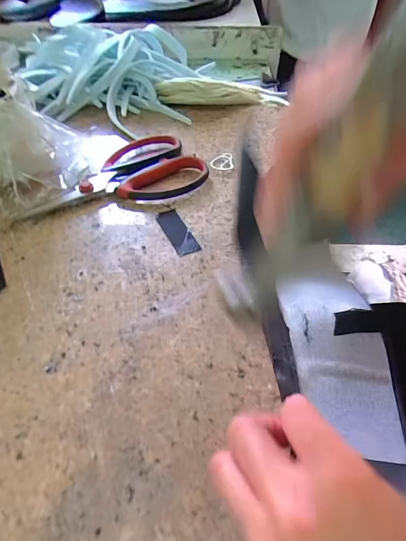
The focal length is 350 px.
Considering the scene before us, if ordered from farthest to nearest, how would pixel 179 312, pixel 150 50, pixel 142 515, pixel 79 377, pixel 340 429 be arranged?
pixel 150 50
pixel 179 312
pixel 79 377
pixel 340 429
pixel 142 515

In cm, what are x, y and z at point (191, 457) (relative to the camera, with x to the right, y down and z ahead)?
(-0.7, 10.5, 19.5)

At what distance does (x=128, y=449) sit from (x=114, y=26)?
0.712 m

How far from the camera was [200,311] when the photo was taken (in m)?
0.256

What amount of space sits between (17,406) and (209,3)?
0.810 m

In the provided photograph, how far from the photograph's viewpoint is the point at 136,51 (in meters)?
0.445

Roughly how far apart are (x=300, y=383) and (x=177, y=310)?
3.88 inches

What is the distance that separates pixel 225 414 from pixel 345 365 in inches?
3.08

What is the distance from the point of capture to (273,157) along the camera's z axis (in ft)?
1.261

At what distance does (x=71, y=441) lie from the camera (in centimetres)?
20.0

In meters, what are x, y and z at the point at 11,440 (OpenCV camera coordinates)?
(-0.110, 0.098, 0.200)

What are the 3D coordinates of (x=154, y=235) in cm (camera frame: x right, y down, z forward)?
(-4.3, -3.1, 30.7)

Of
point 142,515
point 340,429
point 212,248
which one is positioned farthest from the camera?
point 212,248

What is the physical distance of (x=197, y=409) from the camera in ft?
0.695

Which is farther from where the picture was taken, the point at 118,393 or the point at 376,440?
the point at 118,393

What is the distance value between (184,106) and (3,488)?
0.428m

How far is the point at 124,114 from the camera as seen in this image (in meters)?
0.432

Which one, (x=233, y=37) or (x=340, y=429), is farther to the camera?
(x=233, y=37)

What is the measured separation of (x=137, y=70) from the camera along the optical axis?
1.448 ft

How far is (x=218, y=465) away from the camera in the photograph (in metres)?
0.162

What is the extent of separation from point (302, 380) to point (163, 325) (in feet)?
0.327

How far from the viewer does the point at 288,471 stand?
0.138m

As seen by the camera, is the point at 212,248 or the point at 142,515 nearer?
the point at 142,515
